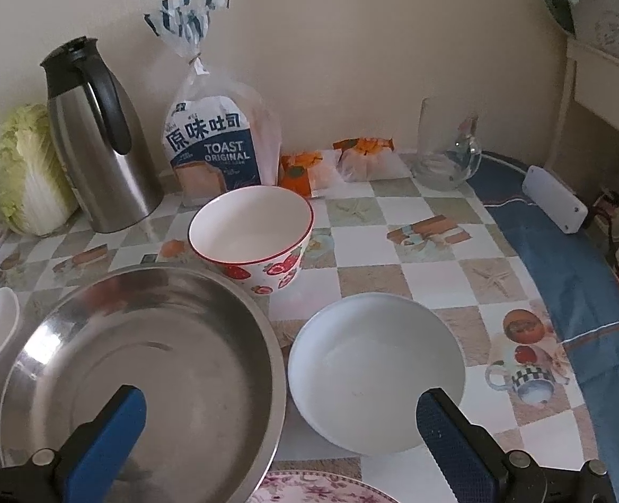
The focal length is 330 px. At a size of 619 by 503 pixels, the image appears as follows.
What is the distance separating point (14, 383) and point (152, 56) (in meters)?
0.464

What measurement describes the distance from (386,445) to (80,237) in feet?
1.548

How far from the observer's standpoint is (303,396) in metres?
0.185

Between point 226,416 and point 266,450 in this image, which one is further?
point 226,416

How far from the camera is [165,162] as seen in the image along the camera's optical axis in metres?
0.502

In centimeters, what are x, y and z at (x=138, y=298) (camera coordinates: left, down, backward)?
(14.6, 3.8, -25.0)

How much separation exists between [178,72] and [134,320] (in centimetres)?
38.0

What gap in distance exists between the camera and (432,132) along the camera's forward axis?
1.316 feet

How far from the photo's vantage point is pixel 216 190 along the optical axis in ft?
1.296

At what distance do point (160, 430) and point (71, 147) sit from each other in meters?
0.355

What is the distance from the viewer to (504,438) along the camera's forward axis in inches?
7.30

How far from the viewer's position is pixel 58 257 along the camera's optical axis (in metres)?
0.365

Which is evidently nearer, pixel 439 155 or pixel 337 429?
pixel 337 429

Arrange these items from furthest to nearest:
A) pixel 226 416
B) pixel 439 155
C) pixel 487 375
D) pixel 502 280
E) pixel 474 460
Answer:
pixel 439 155, pixel 502 280, pixel 487 375, pixel 226 416, pixel 474 460

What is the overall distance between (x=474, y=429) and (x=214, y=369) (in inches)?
7.29

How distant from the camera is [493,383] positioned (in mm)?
222

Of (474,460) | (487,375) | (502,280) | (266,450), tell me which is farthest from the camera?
(502,280)

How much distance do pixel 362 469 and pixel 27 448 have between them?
25.4cm

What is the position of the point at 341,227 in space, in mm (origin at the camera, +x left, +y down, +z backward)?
(-37, -28, -371)

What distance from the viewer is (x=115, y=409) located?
0.248 feet

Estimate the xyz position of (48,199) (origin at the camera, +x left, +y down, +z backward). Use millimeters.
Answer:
(377, -92, -361)

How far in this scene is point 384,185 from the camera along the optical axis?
437 mm

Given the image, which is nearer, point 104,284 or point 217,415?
point 217,415
